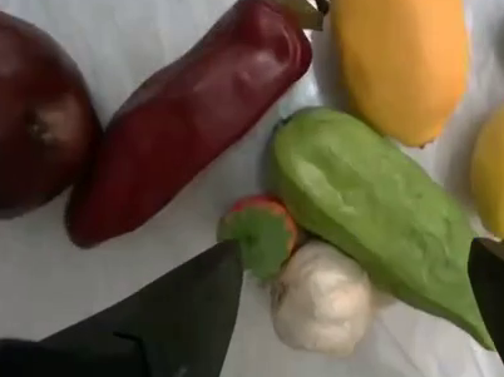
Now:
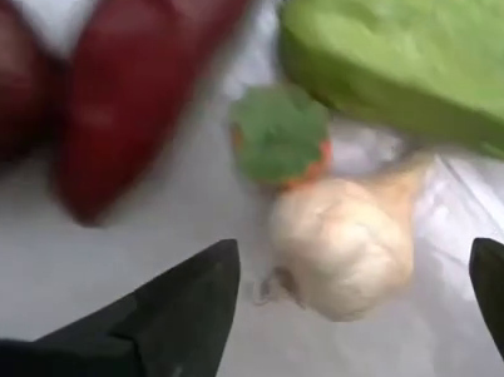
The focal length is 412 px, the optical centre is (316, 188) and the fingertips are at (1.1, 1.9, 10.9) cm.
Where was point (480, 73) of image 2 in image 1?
[390, 235]
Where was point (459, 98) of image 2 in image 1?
[368, 244]
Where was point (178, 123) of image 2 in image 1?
[177, 194]
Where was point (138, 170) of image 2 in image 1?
[135, 223]
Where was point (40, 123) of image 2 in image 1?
[76, 174]
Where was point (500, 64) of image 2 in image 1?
[406, 234]
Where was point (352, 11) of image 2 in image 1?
[321, 165]
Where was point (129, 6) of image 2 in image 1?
[163, 115]
